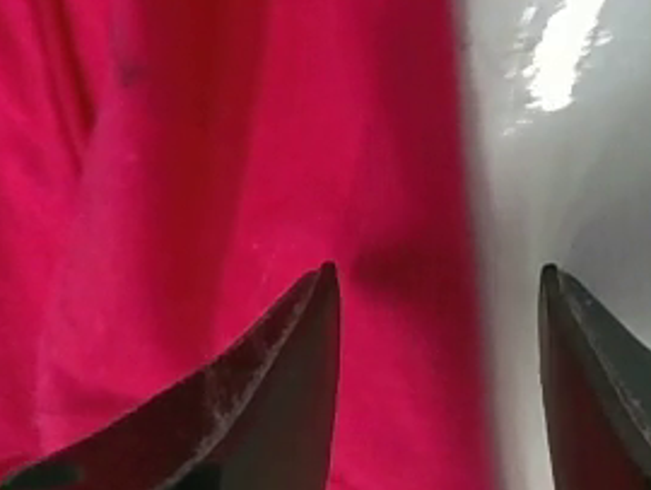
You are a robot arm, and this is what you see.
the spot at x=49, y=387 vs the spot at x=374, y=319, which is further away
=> The spot at x=49, y=387 is further away.
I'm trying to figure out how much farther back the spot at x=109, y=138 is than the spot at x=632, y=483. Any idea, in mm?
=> The gap is 96 millimeters.
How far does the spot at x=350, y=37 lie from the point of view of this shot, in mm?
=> Looks like 148 millimeters.
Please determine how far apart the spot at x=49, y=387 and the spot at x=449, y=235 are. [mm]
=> Around 100 millimeters, point to point.
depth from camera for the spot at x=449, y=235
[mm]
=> I'd say 153 millimeters.
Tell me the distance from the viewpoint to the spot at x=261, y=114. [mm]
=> I'd estimate 163 millimeters.
